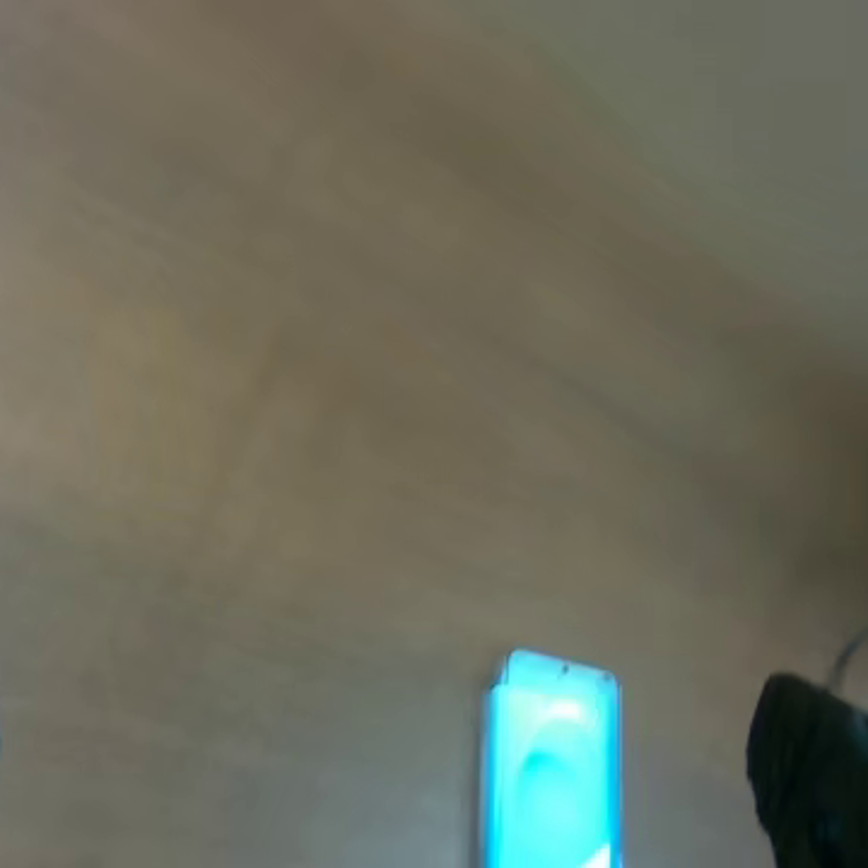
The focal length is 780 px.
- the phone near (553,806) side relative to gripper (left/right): Right
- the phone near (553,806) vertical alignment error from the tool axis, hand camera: 21 cm down
